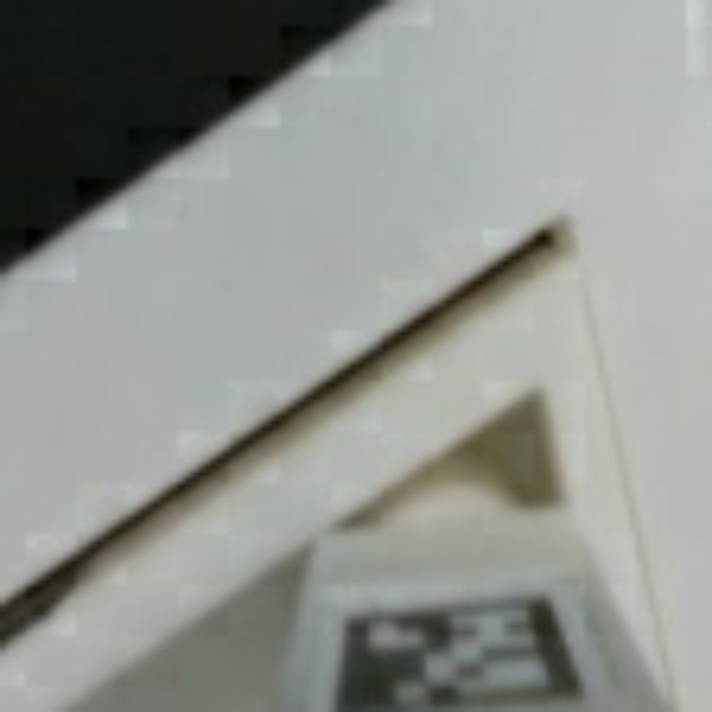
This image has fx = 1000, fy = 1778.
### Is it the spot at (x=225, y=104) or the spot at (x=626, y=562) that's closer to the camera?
I'd say the spot at (x=626, y=562).

